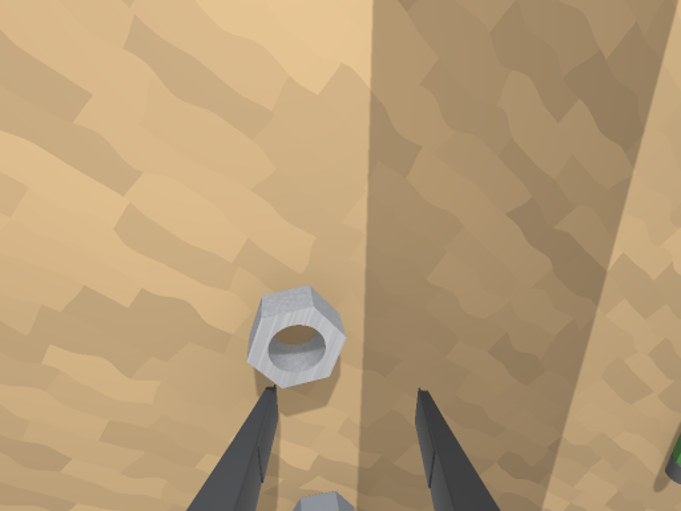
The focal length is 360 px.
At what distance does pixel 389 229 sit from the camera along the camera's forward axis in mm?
110

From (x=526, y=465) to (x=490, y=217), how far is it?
0.422 feet

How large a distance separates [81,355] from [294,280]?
0.068 metres

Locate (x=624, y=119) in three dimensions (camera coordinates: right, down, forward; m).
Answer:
(0.086, -0.041, 0.109)

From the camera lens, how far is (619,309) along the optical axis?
0.457 ft

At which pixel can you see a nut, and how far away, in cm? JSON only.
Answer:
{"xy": [301, 355], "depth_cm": 11.4}

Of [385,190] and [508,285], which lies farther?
[508,285]

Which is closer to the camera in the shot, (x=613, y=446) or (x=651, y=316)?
(x=651, y=316)

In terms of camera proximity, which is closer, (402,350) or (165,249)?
(165,249)

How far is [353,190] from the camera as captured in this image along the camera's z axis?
10.3 cm

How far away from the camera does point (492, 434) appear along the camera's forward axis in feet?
0.509

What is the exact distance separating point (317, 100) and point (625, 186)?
10.5 centimetres

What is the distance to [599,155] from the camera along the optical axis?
11.2 cm

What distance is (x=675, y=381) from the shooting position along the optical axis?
0.163 m

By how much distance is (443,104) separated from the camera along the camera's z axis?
0.098 metres

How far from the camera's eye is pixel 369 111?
96 millimetres

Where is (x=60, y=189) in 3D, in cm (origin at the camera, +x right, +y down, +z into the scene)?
(-7.0, -1.7, 9.0)
